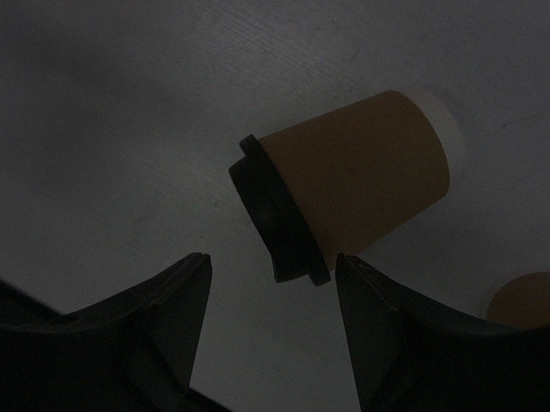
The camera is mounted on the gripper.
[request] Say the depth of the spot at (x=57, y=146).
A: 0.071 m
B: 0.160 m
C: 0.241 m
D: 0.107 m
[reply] C
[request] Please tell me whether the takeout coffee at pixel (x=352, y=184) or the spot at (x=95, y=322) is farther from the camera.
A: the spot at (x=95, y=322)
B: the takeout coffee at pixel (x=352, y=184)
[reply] B
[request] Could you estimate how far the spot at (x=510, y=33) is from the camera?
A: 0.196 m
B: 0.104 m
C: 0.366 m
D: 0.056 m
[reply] A
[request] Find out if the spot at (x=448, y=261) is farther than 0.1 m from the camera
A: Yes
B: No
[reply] A
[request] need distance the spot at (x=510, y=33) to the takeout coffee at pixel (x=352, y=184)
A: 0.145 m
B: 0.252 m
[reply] A
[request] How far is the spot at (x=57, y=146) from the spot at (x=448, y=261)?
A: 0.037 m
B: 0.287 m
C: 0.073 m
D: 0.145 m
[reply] B
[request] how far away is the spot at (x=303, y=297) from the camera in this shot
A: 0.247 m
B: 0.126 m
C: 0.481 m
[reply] A
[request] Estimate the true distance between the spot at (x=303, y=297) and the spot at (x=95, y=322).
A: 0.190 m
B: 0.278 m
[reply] A
